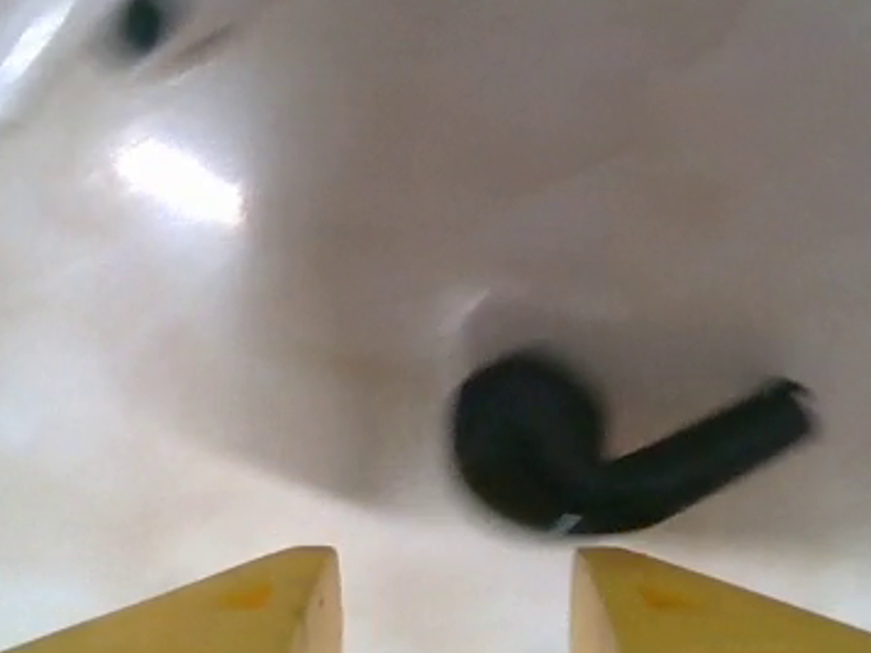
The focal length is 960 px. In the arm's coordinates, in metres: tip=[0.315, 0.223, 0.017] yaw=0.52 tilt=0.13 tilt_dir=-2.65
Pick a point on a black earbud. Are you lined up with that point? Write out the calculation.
Black earbud: pixel (530, 427)
Where the gripper would land: (468, 527)
Error right in the image: about 0.006 m
Error up in the image: about 0.017 m
Image right, in the arm's axes = (cos(yaw), sin(yaw)) = (cos(0.52), sin(0.52)) = (0.868, 0.497)
Image up, in the arm's axes = (-sin(yaw), cos(yaw)) = (-0.497, 0.868)
Move = error right * image right + error up * image up = 0.006 * (0.868, 0.497) + 0.017 * (-0.497, 0.868) = (-0.003, 0.018) m
Target = tip + move = (0.315, 0.223) + (-0.003, 0.018) = (0.312, 0.241) m
Length of the move = sqrt((-0.003)^2 + 0.018^2) = 0.018 m
Lined up (within 0.02 m)? 0.018 < 0.02, so yes
